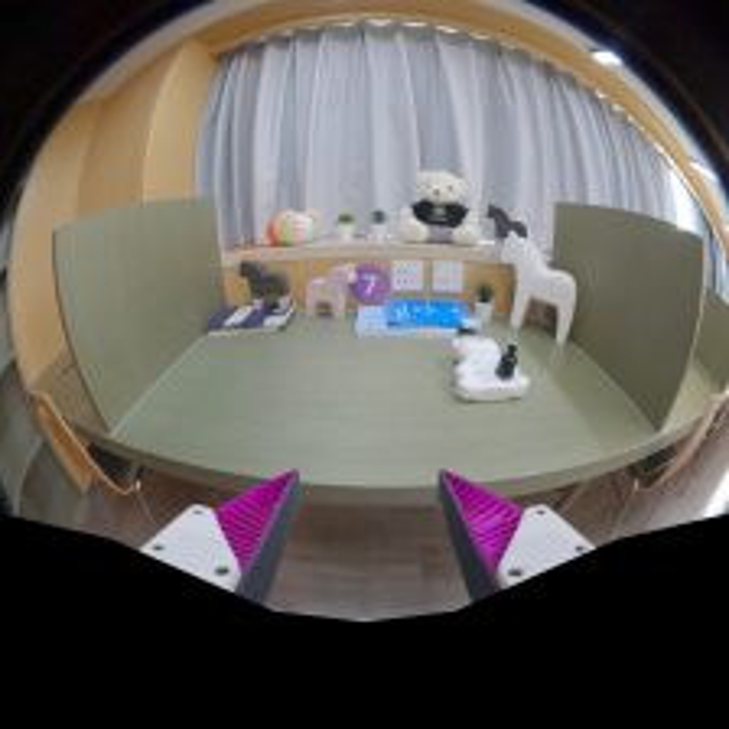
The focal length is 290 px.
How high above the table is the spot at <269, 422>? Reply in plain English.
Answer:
The spot at <269, 422> is 0.0 centimetres above the table.
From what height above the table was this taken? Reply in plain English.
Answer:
The camera is 28.4 centimetres above the table.
